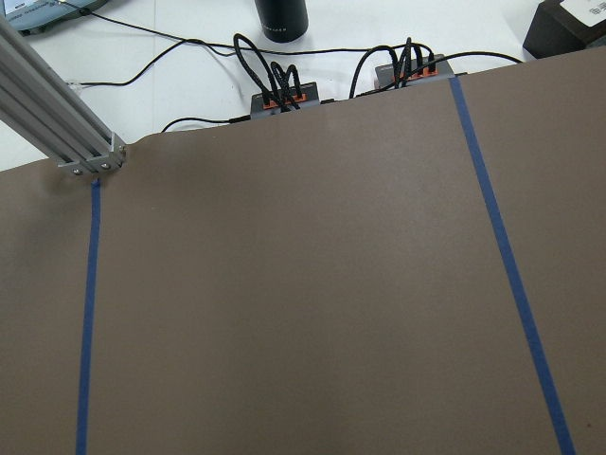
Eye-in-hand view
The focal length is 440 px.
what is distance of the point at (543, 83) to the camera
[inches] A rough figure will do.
18

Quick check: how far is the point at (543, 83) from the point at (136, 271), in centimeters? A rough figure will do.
45

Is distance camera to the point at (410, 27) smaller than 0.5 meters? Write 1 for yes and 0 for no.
0

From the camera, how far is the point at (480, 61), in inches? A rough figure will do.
23

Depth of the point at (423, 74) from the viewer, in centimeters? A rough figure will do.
56

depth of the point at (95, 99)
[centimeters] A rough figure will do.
68

